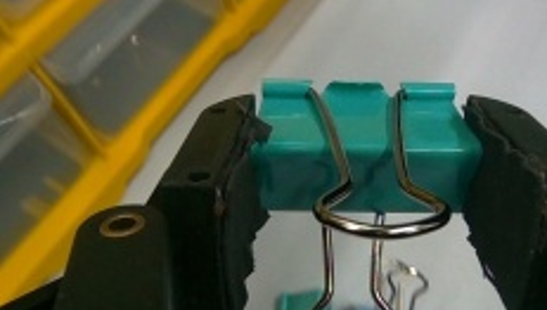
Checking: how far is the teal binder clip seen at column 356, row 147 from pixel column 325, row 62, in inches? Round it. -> My estimate is 10 inches.
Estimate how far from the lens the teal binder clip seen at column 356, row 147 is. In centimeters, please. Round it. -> I'd say 8 centimeters.
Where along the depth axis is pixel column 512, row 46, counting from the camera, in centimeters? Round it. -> That's 33 centimeters.
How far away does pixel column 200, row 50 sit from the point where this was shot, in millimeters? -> It's 316 millimeters away.
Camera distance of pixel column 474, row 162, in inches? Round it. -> Somewhere near 3 inches.
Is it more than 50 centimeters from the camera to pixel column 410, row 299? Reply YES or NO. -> NO
